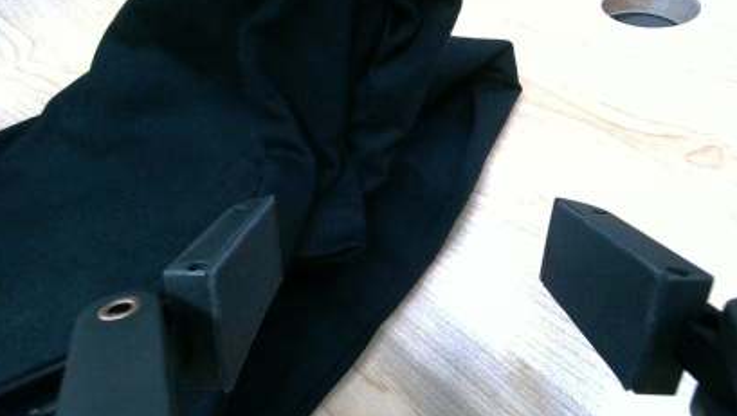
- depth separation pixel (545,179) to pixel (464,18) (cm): 8.8
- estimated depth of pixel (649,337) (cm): 6.2
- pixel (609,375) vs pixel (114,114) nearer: pixel (609,375)
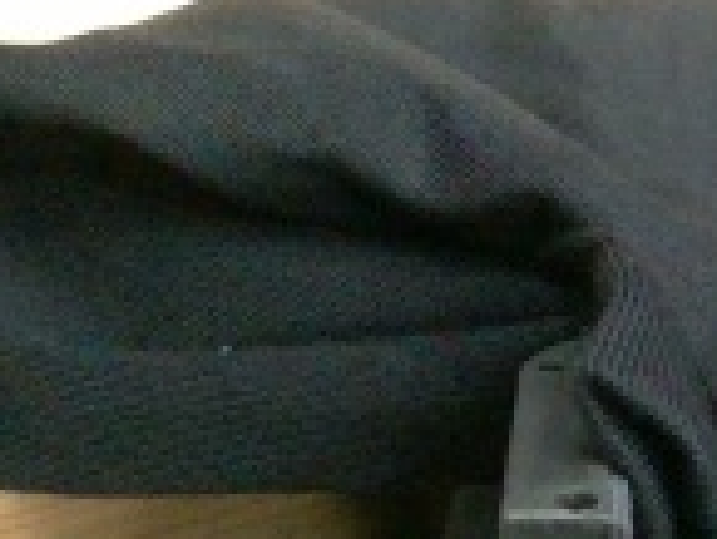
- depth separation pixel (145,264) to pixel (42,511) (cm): 5.9
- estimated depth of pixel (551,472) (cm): 8.0
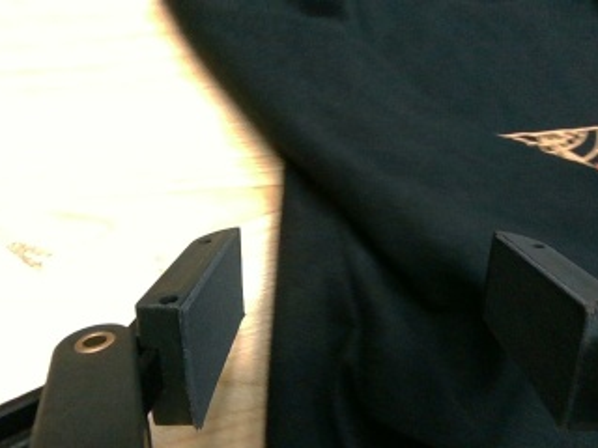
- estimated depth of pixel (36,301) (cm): 10.8
